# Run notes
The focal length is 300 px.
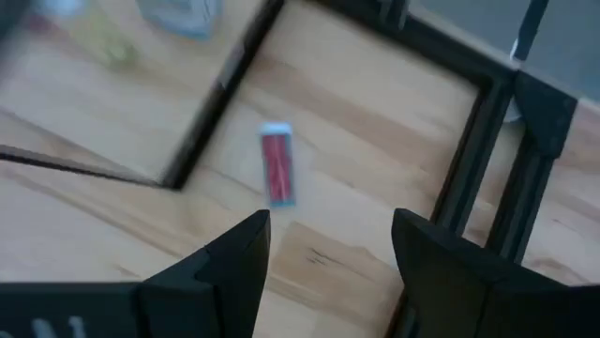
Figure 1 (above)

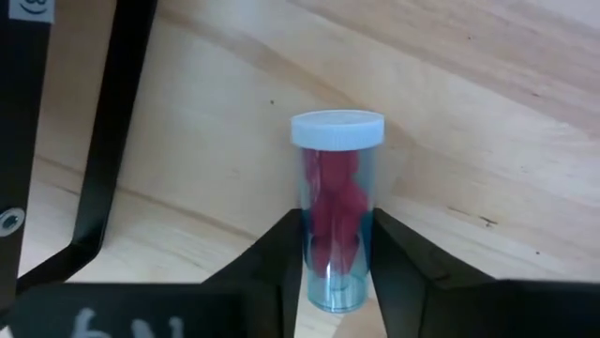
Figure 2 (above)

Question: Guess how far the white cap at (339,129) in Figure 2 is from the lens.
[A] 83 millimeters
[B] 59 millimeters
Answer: [A]

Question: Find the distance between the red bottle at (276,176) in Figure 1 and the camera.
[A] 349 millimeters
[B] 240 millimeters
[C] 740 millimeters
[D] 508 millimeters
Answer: [B]

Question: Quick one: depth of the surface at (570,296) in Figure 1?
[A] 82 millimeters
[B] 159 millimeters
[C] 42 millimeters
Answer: [C]

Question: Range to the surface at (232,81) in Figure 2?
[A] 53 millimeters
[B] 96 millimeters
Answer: [B]

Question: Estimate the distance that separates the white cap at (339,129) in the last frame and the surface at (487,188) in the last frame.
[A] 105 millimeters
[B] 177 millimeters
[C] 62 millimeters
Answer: [C]

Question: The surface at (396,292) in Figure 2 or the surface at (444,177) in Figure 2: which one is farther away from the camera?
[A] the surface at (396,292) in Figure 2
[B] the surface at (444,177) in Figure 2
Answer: [B]

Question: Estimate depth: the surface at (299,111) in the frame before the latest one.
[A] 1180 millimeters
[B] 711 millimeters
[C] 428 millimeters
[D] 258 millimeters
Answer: [D]

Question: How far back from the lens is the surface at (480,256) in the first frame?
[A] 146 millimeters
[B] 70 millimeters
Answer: [B]

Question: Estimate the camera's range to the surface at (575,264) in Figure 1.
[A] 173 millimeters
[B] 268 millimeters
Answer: [B]

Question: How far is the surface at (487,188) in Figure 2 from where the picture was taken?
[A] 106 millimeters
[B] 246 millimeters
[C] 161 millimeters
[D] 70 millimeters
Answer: [A]

